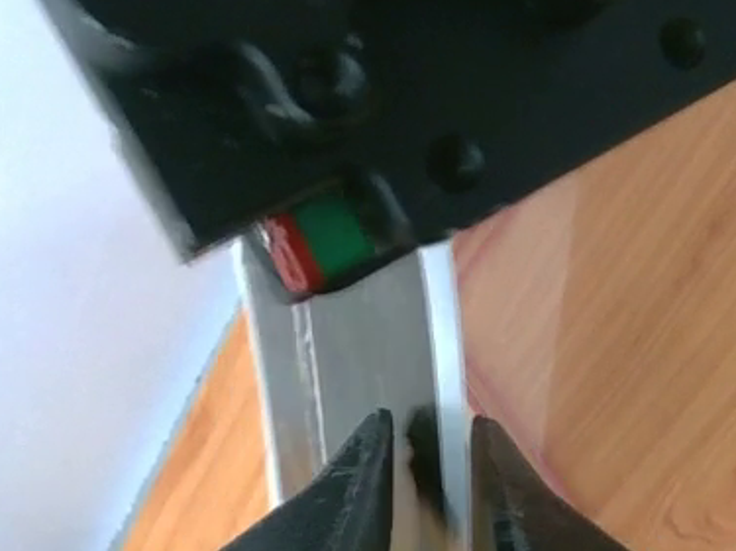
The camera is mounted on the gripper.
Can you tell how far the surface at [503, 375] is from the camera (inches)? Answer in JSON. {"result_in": 17.3}
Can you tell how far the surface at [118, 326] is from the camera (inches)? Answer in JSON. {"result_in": 23.9}
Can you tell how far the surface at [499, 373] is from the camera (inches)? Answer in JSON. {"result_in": 17.3}
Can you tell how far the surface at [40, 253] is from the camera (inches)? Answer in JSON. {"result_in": 21.2}
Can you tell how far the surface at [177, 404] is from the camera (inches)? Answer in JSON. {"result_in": 27.1}
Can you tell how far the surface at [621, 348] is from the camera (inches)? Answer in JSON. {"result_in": 15.2}
